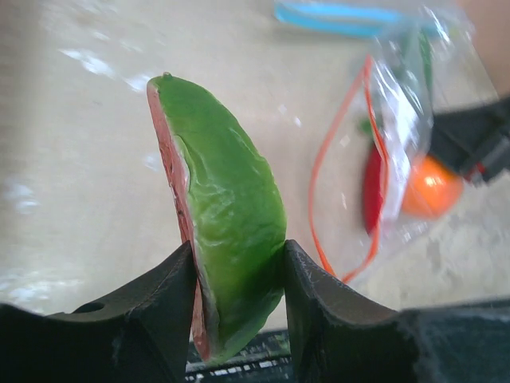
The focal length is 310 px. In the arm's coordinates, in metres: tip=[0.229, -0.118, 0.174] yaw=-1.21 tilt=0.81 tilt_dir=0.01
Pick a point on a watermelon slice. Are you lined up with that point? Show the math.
Watermelon slice: at (229, 205)
Where the gripper would land, going straight down: (241, 246)
Gap right in the image ≈ -0.014 m
Gap up in the image ≈ 0.023 m
Image right, in the arm's axes = (cos(yaw), sin(yaw)) = (cos(-1.21), sin(-1.21)) = (0.353, -0.936)
Image up, in the arm's axes = (-sin(yaw), cos(yaw)) = (0.936, 0.353)
Move = gap right × image right + gap up × image up = -0.014 × (0.353, -0.936) + 0.023 × (0.936, 0.353) = (0.017, 0.021) m
New position = tip + move = (0.229, -0.118) + (0.017, 0.021) = (0.246, -0.097) m
Length of the move = √(0.017² + 0.021²) = 0.027 m
Lined up (within 0.02 m)? 0.027 ≥ 0.02, so no
